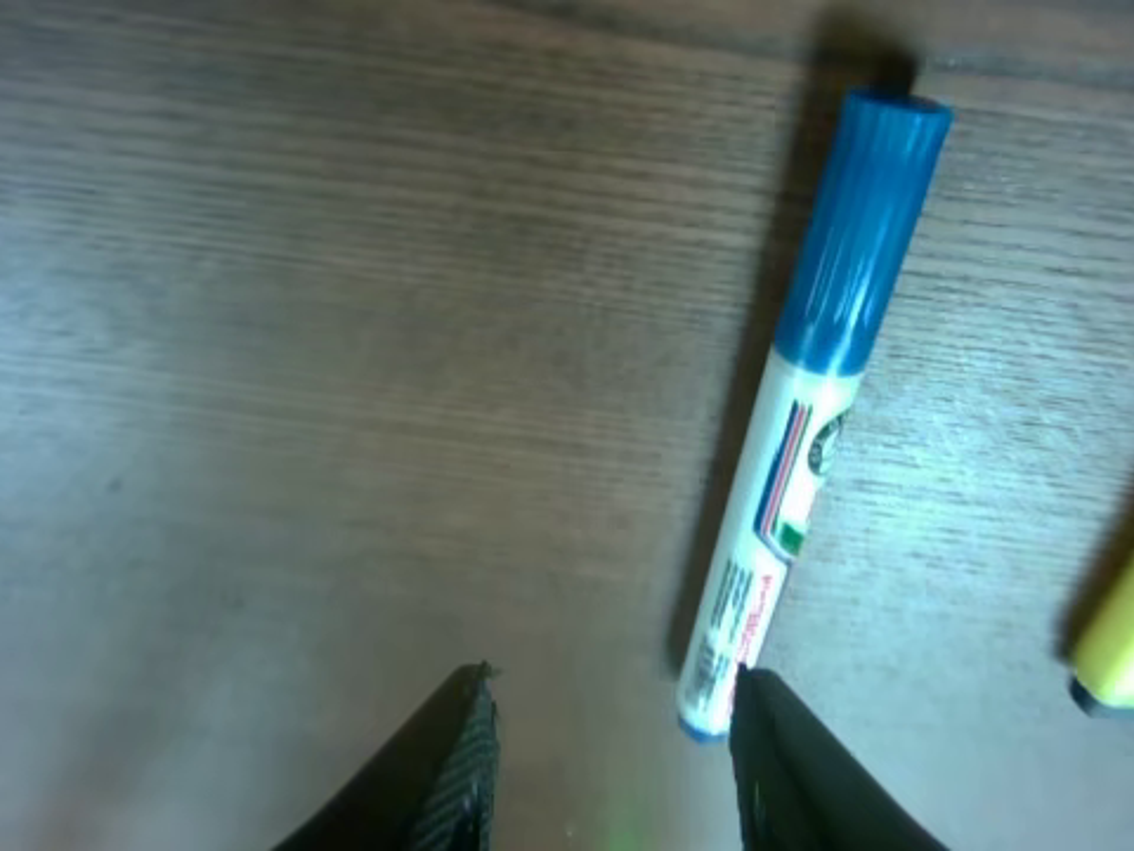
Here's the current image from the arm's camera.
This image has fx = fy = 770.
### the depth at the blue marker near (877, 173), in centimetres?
10.1 centimeters

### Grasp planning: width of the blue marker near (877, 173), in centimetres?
1.4 centimeters

